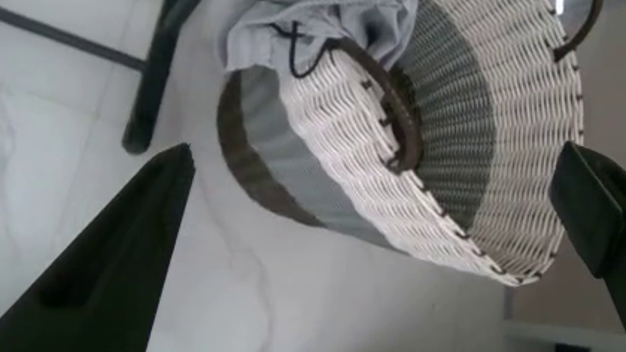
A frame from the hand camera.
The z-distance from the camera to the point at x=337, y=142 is 52.5 cm.
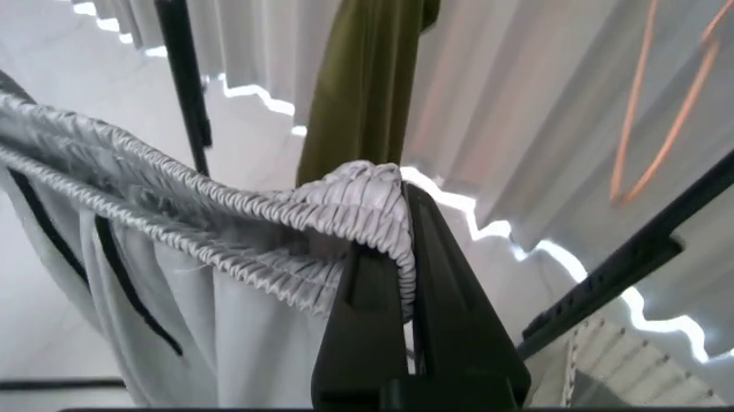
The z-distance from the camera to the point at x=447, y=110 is 116.7 cm.
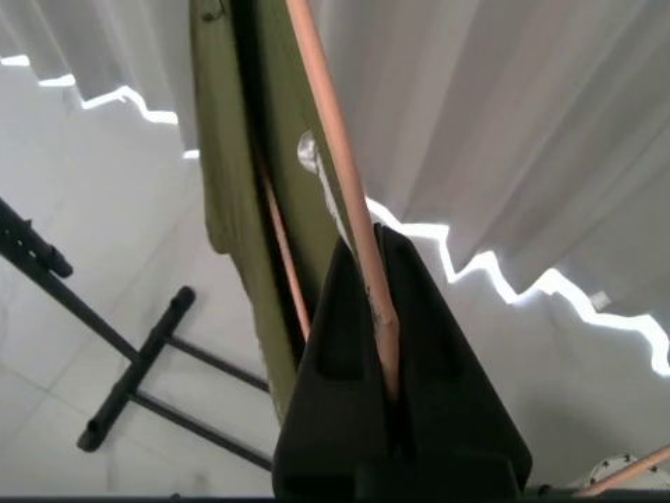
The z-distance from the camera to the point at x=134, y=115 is 136.9 cm.
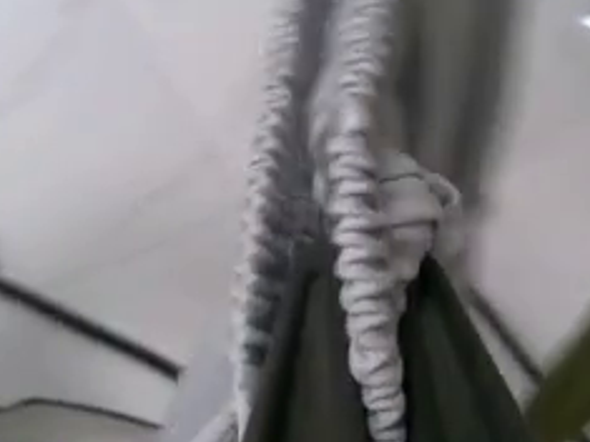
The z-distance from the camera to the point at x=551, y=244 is 126.3 cm.
